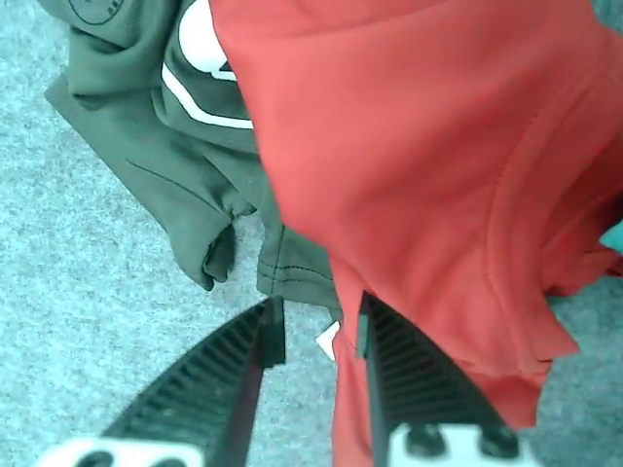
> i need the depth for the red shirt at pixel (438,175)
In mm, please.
approx. 139 mm
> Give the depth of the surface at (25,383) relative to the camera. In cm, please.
approx. 23.3 cm
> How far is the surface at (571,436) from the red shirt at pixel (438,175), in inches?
approx. 6.8 in
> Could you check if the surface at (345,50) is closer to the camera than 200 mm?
yes
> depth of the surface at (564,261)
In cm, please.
approx. 16.6 cm
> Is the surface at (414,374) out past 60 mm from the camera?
yes
